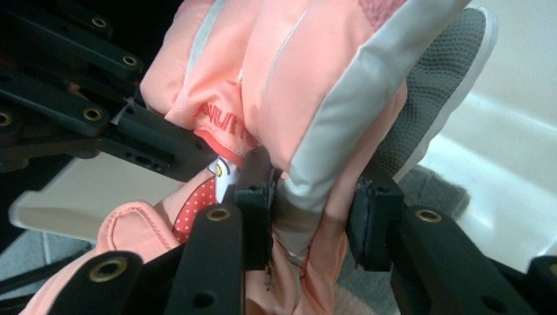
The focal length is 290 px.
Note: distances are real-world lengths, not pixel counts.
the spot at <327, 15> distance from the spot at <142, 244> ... 0.083 m.
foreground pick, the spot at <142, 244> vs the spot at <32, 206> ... The spot at <142, 244>.
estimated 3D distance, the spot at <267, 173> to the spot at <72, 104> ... 0.070 m.
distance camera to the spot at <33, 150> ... 0.083 m.
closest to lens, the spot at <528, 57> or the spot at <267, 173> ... The spot at <267, 173>.
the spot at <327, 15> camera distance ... 0.067 m.
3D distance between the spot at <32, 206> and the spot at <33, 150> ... 0.111 m.
